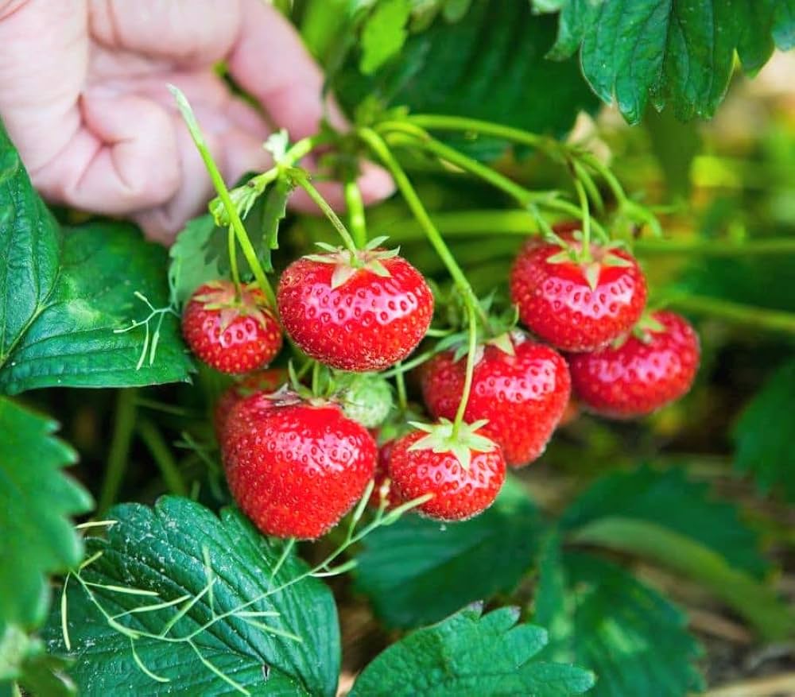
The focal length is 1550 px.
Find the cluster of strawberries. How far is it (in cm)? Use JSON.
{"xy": [378, 334], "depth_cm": 30.5}
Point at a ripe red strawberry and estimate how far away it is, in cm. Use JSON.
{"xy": [355, 308], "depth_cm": 30.4}
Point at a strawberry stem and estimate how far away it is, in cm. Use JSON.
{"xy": [486, 173], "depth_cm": 35.1}
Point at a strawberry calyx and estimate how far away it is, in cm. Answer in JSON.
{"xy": [354, 260], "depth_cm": 30.7}
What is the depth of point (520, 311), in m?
0.343
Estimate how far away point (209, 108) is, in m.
0.408
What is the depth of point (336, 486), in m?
0.320
